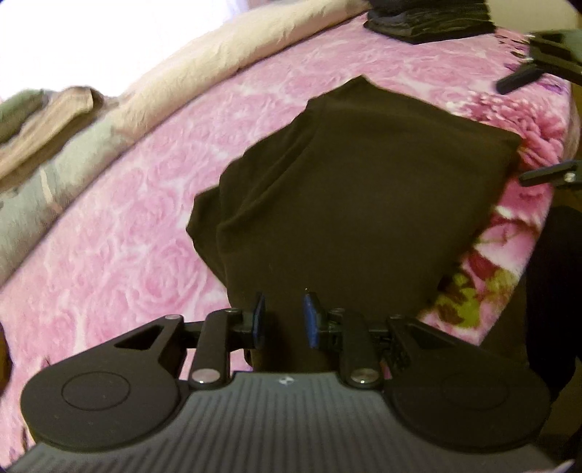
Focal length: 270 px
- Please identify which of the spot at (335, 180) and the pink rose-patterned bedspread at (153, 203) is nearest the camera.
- The spot at (335, 180)
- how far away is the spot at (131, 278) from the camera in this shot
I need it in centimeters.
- Approx. 29.7 cm
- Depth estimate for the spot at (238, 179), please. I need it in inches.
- Approx. 11.1 in
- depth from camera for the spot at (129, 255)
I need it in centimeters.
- Approx. 32.6 cm
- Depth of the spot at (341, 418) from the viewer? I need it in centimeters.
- Approx. 4.6 cm
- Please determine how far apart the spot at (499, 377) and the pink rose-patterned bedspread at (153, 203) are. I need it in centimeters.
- Approx. 43.7 cm
